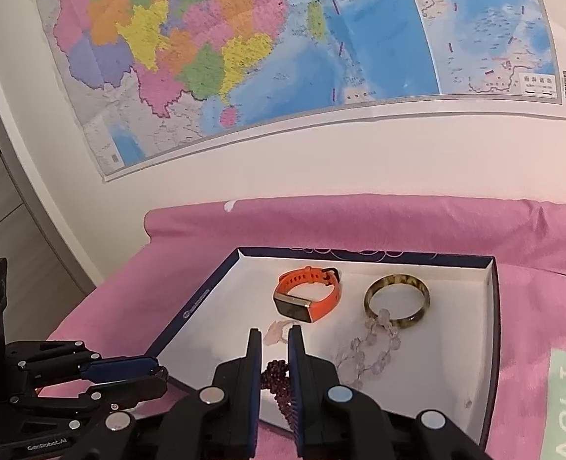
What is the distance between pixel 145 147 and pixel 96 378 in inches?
19.13

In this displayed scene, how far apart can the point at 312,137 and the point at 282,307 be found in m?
0.209

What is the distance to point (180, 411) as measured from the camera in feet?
0.200

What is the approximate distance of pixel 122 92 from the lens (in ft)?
1.590

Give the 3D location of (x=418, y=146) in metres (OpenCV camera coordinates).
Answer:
(0.148, -0.094, 0.300)

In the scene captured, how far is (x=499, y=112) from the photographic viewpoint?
22.8 centimetres

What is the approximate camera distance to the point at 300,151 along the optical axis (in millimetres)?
385

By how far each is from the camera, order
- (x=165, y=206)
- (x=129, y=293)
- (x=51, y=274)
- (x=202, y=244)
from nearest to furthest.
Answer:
(x=129, y=293) → (x=202, y=244) → (x=165, y=206) → (x=51, y=274)

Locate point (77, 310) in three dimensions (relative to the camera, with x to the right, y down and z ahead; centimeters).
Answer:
(-37.4, 13.6, 44.4)

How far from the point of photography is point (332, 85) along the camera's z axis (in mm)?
310

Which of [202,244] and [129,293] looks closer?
[129,293]

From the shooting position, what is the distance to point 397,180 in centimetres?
33.7

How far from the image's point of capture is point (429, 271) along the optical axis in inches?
10.32

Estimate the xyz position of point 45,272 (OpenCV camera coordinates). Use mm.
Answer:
(-1130, 167, 1106)

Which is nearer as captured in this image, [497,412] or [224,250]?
[497,412]

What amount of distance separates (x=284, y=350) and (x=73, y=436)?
191mm

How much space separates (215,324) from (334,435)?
27.5 cm

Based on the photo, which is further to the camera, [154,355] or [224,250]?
[224,250]

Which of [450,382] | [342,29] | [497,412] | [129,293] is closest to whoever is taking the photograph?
[497,412]

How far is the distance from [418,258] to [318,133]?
191 millimetres

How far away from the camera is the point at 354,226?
14.67 inches

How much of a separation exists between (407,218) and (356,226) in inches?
2.71

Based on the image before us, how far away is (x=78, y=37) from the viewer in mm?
446
